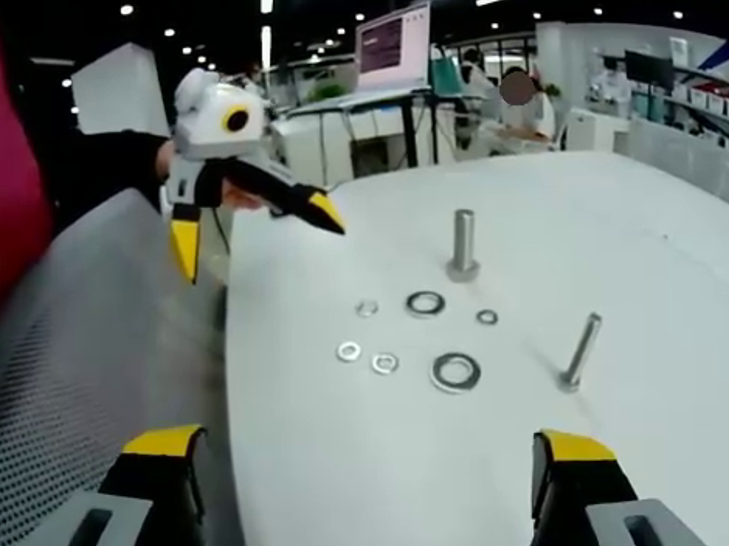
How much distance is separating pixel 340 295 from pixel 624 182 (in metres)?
0.71

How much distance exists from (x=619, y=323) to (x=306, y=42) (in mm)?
5450

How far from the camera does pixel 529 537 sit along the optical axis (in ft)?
0.36

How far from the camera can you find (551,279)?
295 millimetres

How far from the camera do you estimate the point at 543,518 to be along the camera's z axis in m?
0.07

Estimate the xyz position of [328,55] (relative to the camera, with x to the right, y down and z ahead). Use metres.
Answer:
(-0.537, -3.412, 4.308)

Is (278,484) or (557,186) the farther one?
(557,186)

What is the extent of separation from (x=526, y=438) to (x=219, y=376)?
24.5 cm

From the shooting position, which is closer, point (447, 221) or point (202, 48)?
point (447, 221)

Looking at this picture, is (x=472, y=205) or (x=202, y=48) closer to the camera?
(x=472, y=205)

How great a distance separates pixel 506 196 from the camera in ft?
1.65

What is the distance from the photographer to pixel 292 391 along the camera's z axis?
0.22m

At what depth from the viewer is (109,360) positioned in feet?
0.54

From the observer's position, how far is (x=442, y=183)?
1.900 ft

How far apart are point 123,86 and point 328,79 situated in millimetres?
3011

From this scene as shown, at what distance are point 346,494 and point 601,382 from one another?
0.19 meters

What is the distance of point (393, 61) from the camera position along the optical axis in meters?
0.77

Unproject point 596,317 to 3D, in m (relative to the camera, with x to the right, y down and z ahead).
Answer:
(0.136, 0.024, 0.157)

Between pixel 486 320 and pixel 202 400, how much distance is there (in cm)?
24.3

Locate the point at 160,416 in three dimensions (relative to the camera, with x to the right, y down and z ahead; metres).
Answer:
(-0.142, 0.098, 0.181)

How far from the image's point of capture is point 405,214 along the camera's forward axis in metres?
0.47

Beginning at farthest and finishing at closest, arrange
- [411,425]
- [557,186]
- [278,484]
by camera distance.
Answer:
[557,186] → [411,425] → [278,484]

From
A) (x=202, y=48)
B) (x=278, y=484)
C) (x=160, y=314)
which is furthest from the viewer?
(x=202, y=48)
